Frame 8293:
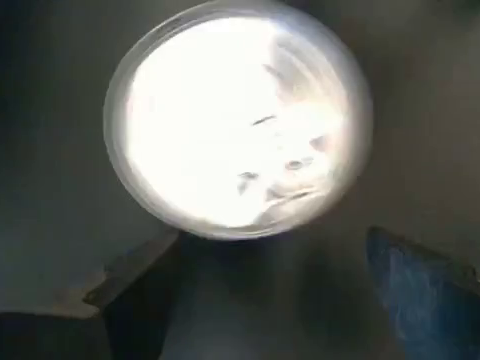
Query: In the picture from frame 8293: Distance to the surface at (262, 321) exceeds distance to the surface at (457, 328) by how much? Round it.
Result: 6 cm
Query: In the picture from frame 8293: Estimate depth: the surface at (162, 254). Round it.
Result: 8 cm
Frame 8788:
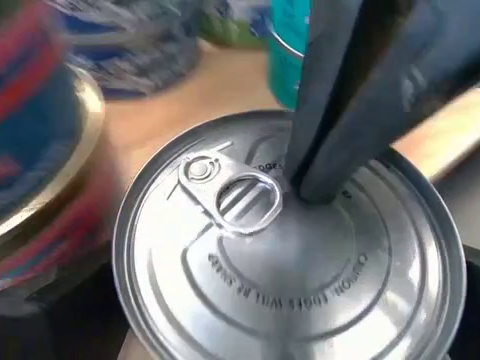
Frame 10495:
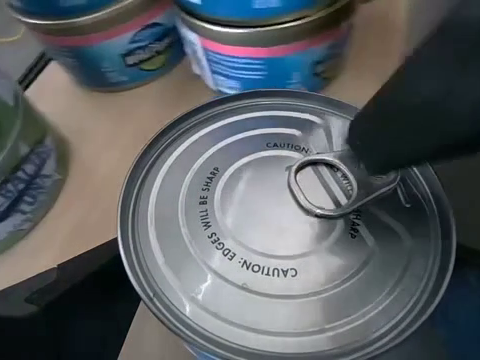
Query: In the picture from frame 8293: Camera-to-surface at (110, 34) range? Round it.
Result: 15 cm
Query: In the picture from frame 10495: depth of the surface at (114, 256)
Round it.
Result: 8 cm
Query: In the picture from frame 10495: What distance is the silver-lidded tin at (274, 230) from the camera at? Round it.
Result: 8 cm
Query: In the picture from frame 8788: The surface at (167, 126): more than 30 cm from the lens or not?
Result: no
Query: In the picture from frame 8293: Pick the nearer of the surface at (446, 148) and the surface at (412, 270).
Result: the surface at (412, 270)
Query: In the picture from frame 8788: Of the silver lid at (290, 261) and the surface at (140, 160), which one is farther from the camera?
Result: the surface at (140, 160)
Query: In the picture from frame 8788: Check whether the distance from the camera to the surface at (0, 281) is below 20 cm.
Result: yes
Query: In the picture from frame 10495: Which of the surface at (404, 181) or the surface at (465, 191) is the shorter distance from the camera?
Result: the surface at (404, 181)
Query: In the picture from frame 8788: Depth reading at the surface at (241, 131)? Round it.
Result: 10 cm
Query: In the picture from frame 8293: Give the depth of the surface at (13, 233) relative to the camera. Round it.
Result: 13 cm
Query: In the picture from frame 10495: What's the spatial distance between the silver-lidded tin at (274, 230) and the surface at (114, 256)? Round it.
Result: 4 cm
